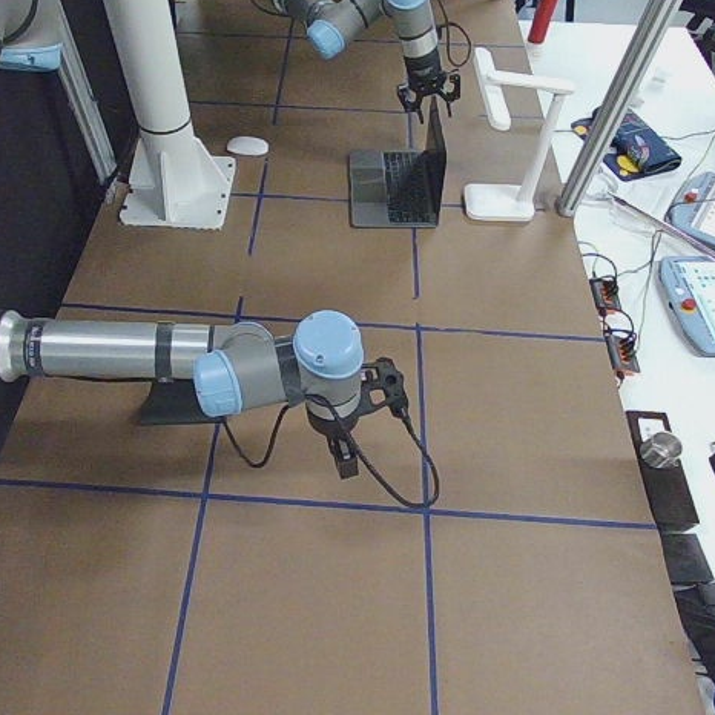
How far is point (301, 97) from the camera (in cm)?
173.6
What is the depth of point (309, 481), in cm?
103.9
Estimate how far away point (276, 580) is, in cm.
94.0
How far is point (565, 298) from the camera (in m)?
1.285
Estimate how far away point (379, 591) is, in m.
0.932
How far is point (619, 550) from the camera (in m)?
0.968
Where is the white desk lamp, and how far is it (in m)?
(516, 201), 1.442 m
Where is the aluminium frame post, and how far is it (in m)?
(611, 126), 1.224 m
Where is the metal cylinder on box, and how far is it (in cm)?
(662, 450), 108.2 cm
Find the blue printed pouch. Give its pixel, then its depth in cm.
(635, 148), 171.9 cm
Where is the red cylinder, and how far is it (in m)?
(546, 3), 1.998 m
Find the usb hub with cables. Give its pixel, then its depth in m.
(605, 287), 1.393 m
